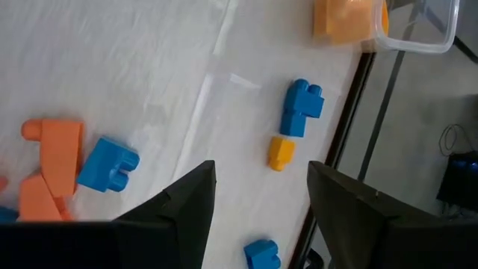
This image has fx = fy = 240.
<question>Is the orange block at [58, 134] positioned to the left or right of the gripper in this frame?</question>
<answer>The orange block at [58, 134]? left.</answer>
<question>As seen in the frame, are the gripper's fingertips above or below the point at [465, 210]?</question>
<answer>In the frame, the gripper's fingertips are above the point at [465, 210].</answer>
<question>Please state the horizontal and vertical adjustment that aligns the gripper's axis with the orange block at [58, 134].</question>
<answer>You'd move 23 cm left and 5 cm down.</answer>
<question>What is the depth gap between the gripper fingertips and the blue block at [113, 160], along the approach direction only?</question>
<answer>Around 19 cm forward.</answer>
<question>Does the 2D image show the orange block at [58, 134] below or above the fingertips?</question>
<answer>In the 2D image, the orange block at [58, 134] is above the fingertips.</answer>
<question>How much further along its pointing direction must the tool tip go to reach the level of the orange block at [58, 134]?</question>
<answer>17 cm ahead.</answer>
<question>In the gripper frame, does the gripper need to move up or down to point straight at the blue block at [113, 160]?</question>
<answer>You'd move down.</answer>
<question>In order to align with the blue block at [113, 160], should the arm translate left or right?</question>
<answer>That's left.</answer>
